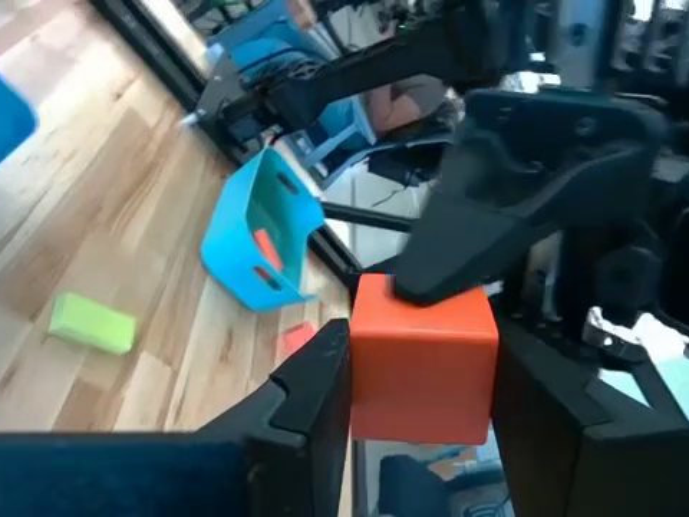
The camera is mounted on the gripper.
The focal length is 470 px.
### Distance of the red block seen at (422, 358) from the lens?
The depth is 0.091 meters.

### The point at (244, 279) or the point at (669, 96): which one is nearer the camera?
The point at (669, 96) is closer.

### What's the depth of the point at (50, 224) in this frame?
It's roughly 0.393 meters from the lens.

